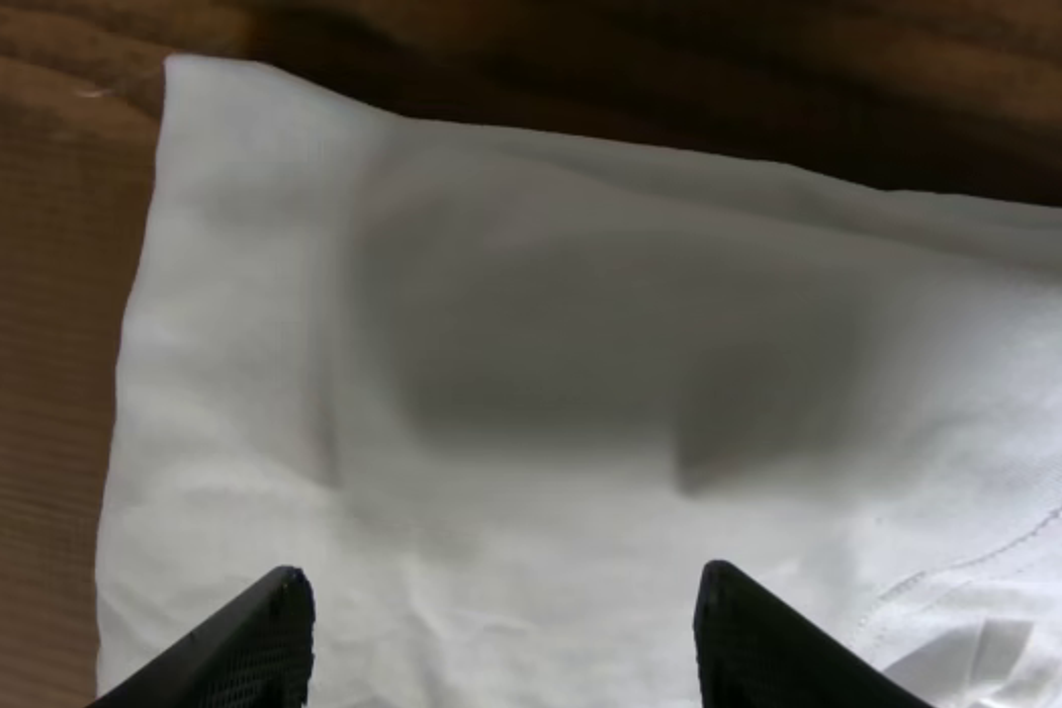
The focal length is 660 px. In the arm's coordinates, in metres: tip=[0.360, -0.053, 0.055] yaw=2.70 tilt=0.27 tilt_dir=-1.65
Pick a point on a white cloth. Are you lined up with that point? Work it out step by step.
White cloth: pixel (535, 367)
Where the gripper would land: (506, 476)
Offset right in the image ≈ 0.005 m
Offset up in the image ≈ 0.024 m
Image right, in the arm's axes = (cos(yaw), sin(yaw)) = (cos(2.70), sin(2.70)) = (-0.904, 0.427)
Image up, in the arm's axes = (-sin(yaw), cos(yaw)) = (-0.427, -0.904)
Move = offset right · image right + offset up · image up = 0.005 · (-0.904, 0.427) + 0.024 · (-0.427, -0.904) = (-0.015, -0.020) m
Goal = tip + move = (0.360, -0.053) + (-0.015, -0.020) = (0.345, -0.073) m
Length of the move = √((-0.015)² + (-0.020)²) = 0.025 m
Lined up (within 0.02 m)? 0.025 ≥ 0.02, so no
